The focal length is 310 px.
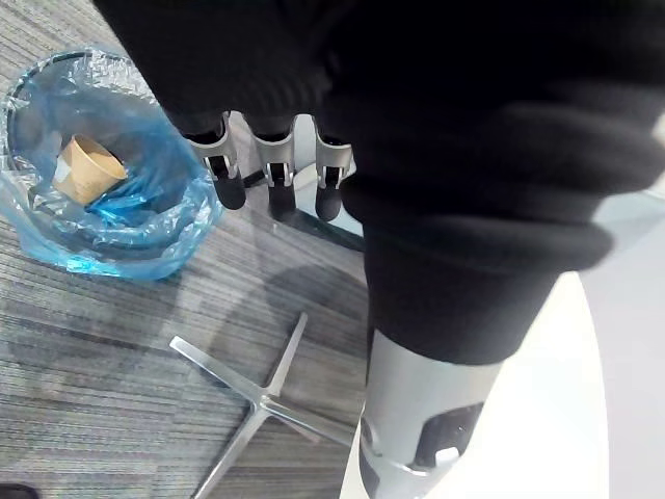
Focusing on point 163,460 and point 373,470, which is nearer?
point 373,470

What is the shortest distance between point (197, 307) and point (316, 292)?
29.8 cm

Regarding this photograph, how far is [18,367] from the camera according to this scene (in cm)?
44.9

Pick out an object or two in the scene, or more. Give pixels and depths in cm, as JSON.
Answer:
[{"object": "brown paper cup", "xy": [88, 169], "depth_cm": 43.8}]

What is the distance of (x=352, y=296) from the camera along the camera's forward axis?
91.6 cm

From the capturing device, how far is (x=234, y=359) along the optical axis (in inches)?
26.12

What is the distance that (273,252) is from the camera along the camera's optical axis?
751mm

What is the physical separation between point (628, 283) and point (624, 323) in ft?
0.30

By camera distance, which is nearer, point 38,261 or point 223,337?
point 38,261

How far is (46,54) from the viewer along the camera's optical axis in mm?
504

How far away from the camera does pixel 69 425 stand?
48.3 cm

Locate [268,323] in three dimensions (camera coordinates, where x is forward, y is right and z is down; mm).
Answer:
(726, -167, 150)

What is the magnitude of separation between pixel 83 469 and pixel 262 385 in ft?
1.03

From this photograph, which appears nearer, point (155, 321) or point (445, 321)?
point (445, 321)

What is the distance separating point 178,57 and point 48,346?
60.6cm

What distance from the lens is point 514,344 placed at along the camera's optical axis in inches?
2.99

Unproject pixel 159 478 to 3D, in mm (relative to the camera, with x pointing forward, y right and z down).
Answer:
(559, -323, 392)

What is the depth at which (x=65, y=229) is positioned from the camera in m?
0.30
